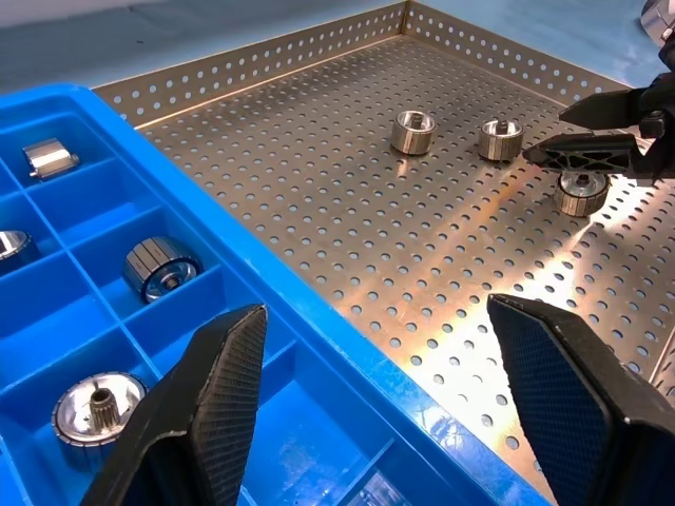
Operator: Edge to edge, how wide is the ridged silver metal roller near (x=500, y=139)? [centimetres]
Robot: Maybe 3.8 cm.
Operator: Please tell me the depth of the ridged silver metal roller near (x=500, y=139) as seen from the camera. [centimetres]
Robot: Approximately 35.6 cm.
